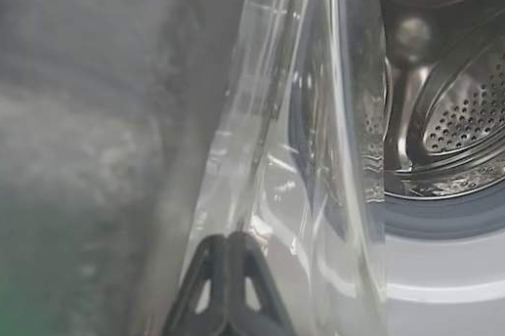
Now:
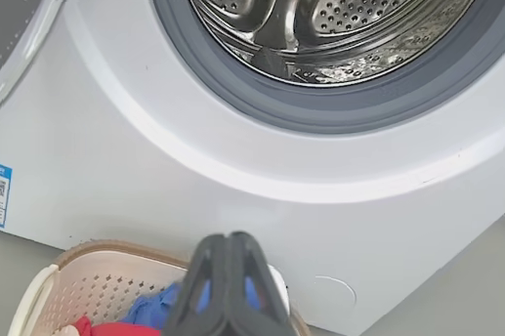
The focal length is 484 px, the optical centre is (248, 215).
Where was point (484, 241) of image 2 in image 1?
out of view
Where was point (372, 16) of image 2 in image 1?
[481, 133]
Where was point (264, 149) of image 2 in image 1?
[388, 256]
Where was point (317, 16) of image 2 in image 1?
[427, 138]
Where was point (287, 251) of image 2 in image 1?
out of view
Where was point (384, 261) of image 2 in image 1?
out of view
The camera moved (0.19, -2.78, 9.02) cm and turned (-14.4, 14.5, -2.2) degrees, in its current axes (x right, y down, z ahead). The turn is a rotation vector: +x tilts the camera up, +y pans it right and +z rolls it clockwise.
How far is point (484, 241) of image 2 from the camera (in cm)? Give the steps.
Same point in image 1: out of view, so can't triangulate
Depth by eye ~ 118.5 cm
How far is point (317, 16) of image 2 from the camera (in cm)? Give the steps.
Same point in image 1: (427, 138)
Lens distortion: small
Without the rotation = (427, 138) rotated by (14.4, -14.5, 2.2) degrees = (309, 19)
Disparity in x = 309 - 317 = -8 px, too small to triangulate
Depth by eye ~ 80.7 cm
